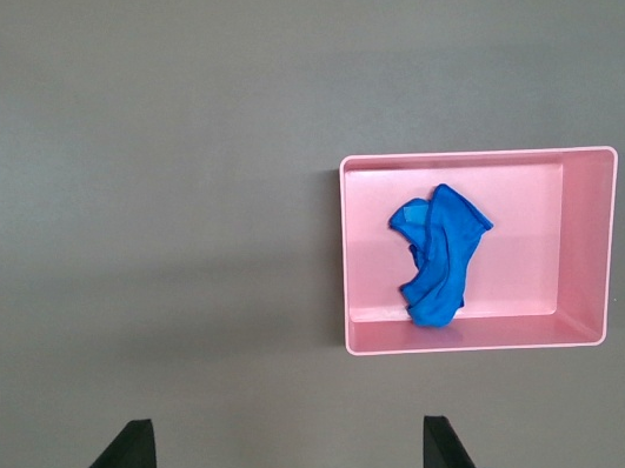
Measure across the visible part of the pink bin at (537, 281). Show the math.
Real size ~ 33.0 cm
Opposite edges: (343, 255), (609, 246)
Apparent size = sqrt((609 - 343)**2 + (255 - 246)**2) = 266 px
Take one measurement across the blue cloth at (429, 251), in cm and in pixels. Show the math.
Real size ~ 17.3 cm
Opposite edges: (408, 309), (453, 189)
Apparent size = sqrt((453 - 408)**2 + (309 - 189)**2) = 128 px
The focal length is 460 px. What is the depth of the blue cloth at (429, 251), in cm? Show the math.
Depth = focal length * real size / apparent size = 460 * 17.3 / 128 = 62.2 cm
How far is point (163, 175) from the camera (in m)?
0.622
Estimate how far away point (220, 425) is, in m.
0.684
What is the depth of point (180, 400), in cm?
67.7
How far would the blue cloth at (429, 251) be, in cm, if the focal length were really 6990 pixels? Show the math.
Depth = focal length * real size / apparent size = 6990 * 17.3 / 128 = 944.7 cm
